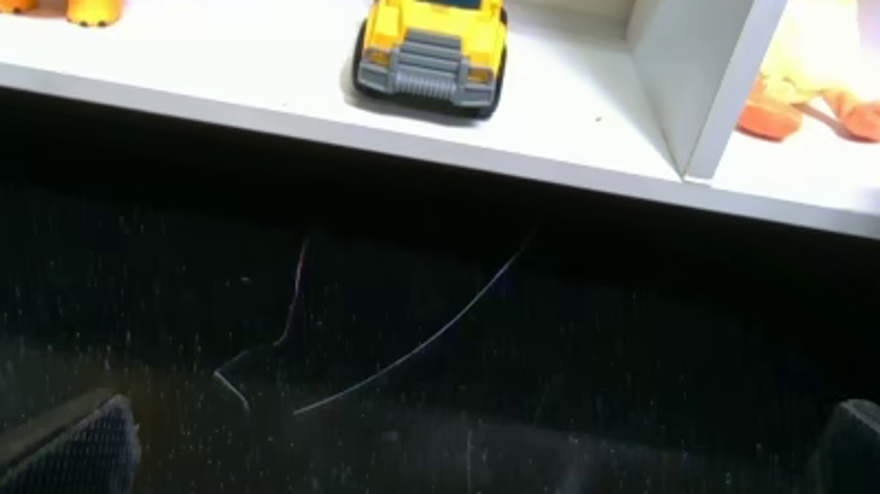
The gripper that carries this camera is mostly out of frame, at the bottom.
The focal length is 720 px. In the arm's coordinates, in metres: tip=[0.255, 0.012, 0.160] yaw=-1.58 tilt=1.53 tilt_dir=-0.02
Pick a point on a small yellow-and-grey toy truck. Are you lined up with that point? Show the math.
Small yellow-and-grey toy truck: at (435, 14)
Going straight down, the gripper lands: below the picture
Offset right in the picture ≈ -0.017 m
Offset up in the picture ≈ 0.221 m
Picture right, in the arm's axes = (cos(yaw), sin(yaw)) = (cos(-1.58), sin(-1.58)) = (-0.009, -1.000)
Picture up, in the arm's axes = (-sin(yaw), cos(yaw)) = (1.000, -0.009)
Move = offset right · picture right + offset up · picture up = -0.017 · (-0.009, -1.000) + 0.221 · (1.000, -0.009) = (0.221, 0.015) m
Goal = tip + move = (0.255, 0.012) + (0.221, 0.015) = (0.476, 0.027) m
Distance to move = √(0.221² + 0.015²) = 0.222 m
Lined up (within 0.02 m)? 0.222 ≥ 0.02, so no
